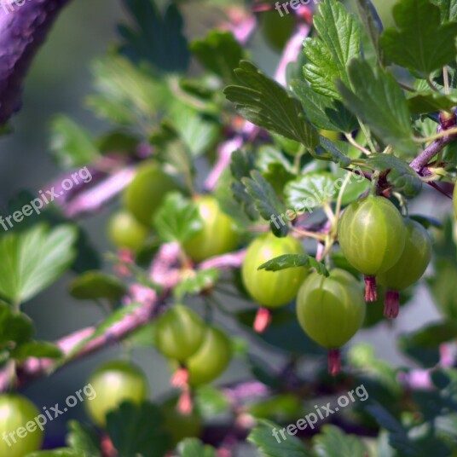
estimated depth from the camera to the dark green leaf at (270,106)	24.1cm.
